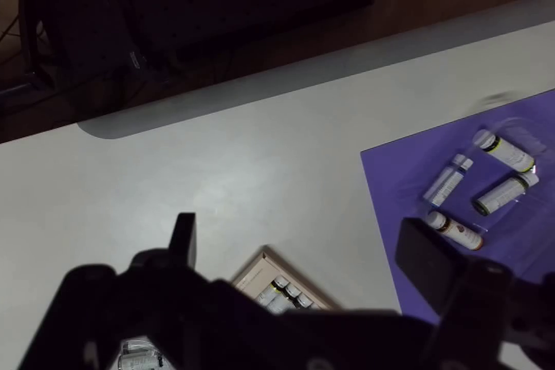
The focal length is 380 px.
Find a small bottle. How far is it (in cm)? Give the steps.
Pixel: (442, 222)
Endpoints: (427, 215), (481, 245)
Apparent span = √((481 − 427)² + (245 − 215)²) = 62 px
Real span ≈ 8.2 cm
Depth = focal length × real span ÷ apparent span = 380 × 8.2 ÷ 62 = 50.3 cm
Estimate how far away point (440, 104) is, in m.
0.498
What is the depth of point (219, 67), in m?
1.248
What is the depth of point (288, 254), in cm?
56.3
